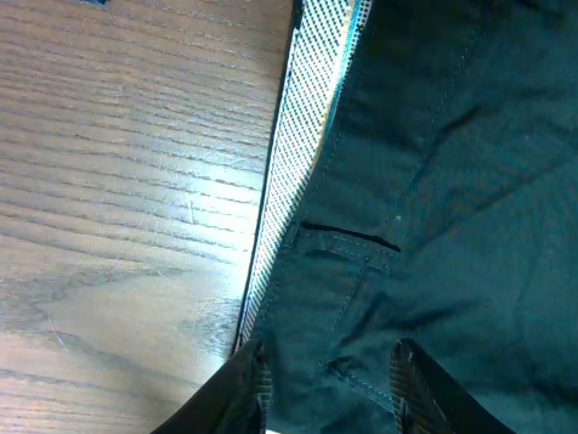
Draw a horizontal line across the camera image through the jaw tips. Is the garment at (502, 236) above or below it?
Above.

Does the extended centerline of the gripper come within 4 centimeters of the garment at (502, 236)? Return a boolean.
False

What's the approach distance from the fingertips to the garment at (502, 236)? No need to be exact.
Roughly 9 centimeters.

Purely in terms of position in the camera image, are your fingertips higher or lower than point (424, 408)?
Higher.

